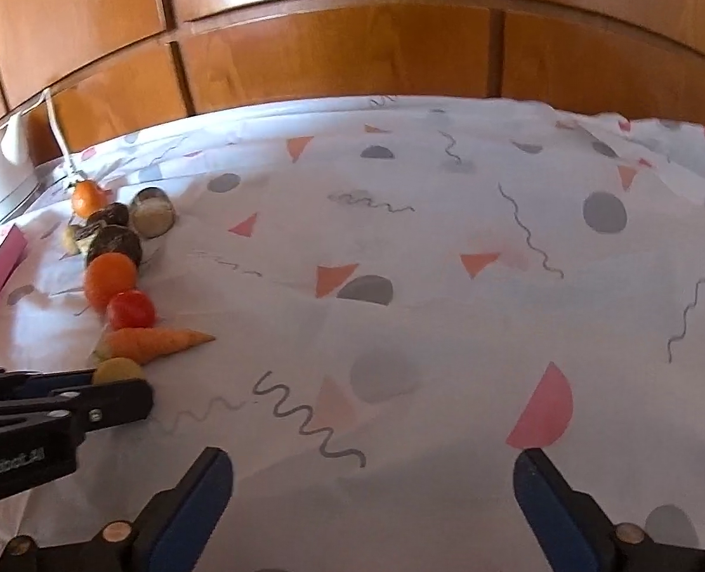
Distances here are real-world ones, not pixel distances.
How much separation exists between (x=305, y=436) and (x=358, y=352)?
0.05 m

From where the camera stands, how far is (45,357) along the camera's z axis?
0.20m

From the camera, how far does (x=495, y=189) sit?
0.26m

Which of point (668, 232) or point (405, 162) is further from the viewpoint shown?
point (405, 162)

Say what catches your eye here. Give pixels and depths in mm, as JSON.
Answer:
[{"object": "yellow fruit", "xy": [117, 369], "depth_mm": 164}]

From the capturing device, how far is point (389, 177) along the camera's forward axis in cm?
30.8

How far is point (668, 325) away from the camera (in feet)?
0.53

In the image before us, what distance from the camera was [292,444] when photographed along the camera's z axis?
14.5 cm

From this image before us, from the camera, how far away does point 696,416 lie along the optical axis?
0.12 m

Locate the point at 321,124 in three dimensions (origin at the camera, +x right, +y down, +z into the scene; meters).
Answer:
(-0.036, -0.181, 0.408)

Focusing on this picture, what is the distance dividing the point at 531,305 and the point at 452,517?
0.382 feet

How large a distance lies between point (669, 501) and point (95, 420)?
0.24 meters

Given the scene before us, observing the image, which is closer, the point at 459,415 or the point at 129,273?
the point at 459,415

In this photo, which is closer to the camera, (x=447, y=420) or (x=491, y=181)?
(x=447, y=420)

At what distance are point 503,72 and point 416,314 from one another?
370 mm

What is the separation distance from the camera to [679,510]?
95mm

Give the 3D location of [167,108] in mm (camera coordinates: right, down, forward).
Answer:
(-254, -253, 458)

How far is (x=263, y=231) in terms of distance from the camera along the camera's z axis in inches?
10.64
